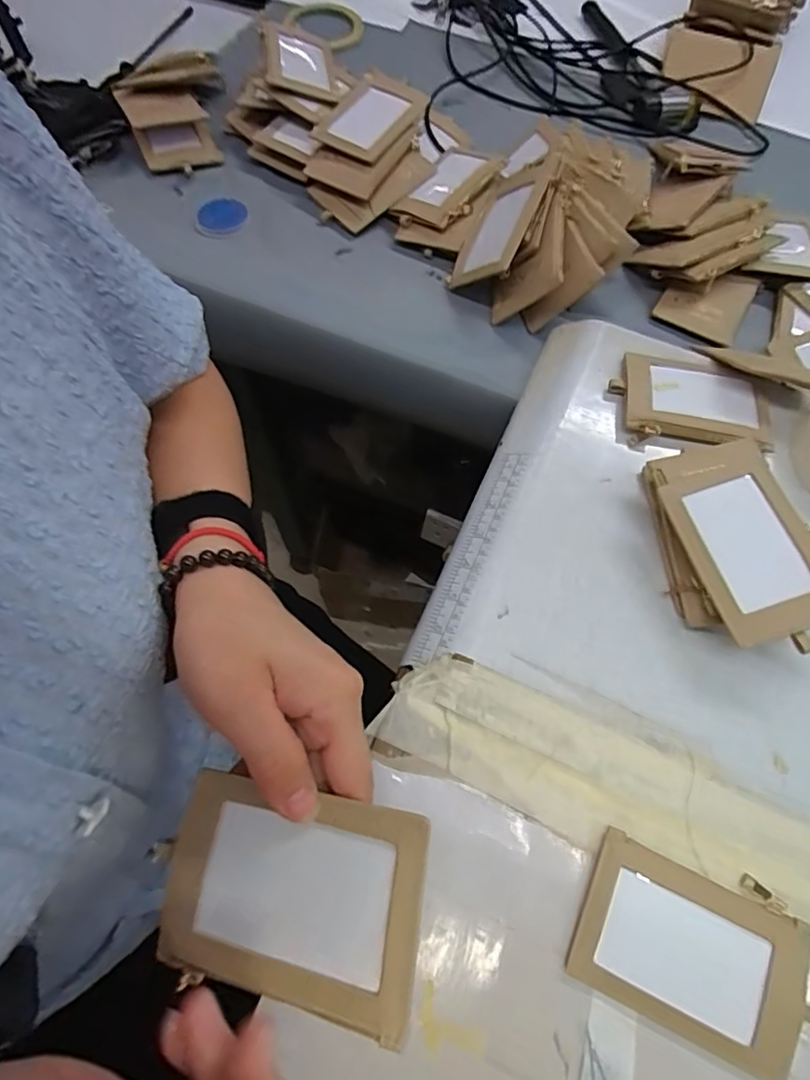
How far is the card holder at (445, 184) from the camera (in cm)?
55.4
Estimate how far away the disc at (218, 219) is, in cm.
54.8
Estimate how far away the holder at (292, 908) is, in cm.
22.4
